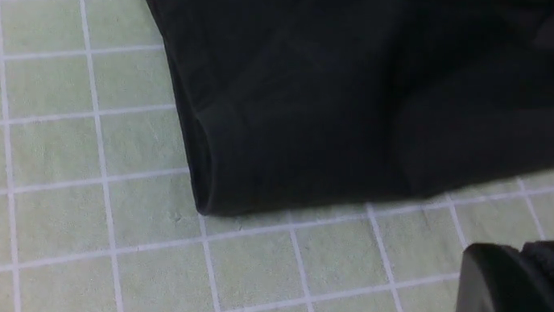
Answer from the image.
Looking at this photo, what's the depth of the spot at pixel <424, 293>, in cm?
Its depth is about 39.8 centimeters.
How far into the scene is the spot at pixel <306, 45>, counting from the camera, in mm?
I'd estimate 412 millimeters.
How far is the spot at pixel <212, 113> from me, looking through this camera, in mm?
Estimated at 378 millimeters.
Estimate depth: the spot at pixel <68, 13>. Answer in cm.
The depth is 41.3 centimeters.
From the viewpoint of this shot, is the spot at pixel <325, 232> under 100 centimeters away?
Yes
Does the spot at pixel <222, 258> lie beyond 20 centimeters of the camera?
Yes
